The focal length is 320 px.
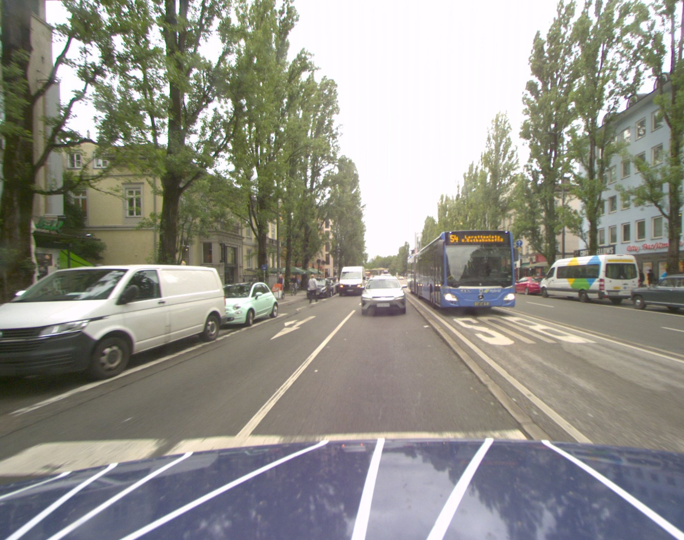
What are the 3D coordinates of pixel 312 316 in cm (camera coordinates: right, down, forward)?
(-115, 204, 1424)

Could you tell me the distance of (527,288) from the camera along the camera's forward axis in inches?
913

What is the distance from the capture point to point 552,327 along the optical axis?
8.23 metres

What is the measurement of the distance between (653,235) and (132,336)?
3468 centimetres

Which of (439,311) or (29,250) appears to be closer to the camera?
(29,250)

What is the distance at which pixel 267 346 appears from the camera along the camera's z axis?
829cm

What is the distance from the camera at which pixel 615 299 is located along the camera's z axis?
14.2 m

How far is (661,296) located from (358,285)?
61.3ft

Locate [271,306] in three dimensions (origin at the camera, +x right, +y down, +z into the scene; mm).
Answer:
(-2634, 1447, 13034)

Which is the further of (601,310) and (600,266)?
(600,266)

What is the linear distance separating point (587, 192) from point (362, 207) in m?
48.9

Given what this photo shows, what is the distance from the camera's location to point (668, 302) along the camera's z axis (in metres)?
10.8

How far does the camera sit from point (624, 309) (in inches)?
523

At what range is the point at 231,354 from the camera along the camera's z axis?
25.1ft

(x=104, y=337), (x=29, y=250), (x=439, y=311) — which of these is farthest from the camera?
(x=439, y=311)

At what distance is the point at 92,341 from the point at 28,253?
691cm

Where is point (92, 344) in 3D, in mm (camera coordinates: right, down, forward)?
(-3787, 1151, 5468)

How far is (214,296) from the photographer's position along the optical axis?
9.00 meters

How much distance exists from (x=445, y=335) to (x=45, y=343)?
7.54 metres

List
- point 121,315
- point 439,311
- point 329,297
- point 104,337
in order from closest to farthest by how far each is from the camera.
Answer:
point 104,337, point 121,315, point 439,311, point 329,297

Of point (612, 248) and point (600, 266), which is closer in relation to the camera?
point (600, 266)

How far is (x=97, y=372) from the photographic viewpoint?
218 inches

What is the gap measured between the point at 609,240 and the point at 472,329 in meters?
31.1
